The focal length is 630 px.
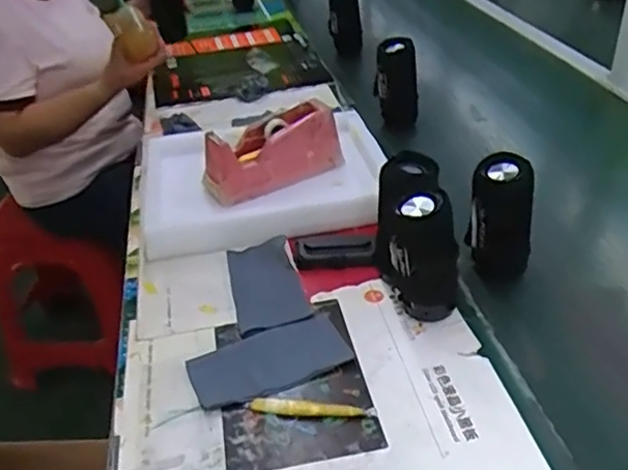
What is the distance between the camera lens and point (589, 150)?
1437mm

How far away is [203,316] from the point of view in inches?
29.01

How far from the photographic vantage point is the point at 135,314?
749mm

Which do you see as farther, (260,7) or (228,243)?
(260,7)

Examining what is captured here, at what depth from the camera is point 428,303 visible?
2.243 ft

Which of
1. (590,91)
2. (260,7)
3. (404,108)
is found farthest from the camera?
(260,7)

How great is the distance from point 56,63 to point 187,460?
39.94 inches

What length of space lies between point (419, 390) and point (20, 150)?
114.8 centimetres

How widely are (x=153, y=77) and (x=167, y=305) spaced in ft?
2.62

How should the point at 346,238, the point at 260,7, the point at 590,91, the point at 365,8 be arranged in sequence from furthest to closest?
the point at 365,8, the point at 260,7, the point at 590,91, the point at 346,238

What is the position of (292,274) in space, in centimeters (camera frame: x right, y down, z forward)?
(-2.7, 5.0, 79.4)

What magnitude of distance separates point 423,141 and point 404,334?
60.6 cm

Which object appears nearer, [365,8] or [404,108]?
[404,108]

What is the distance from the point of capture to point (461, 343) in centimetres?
66.7

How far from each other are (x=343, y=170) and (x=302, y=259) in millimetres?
230

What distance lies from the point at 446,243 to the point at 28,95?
1072 millimetres

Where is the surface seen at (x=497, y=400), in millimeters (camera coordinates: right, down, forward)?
(174, 156, 598)

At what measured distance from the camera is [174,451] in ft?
1.92

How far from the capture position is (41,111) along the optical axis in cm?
136.3

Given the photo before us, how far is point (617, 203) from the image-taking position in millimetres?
1298

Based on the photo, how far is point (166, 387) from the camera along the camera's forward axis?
0.65 meters

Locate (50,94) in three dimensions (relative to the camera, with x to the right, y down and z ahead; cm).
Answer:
(-55.5, -29.6, 133.3)

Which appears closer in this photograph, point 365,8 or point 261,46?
point 261,46
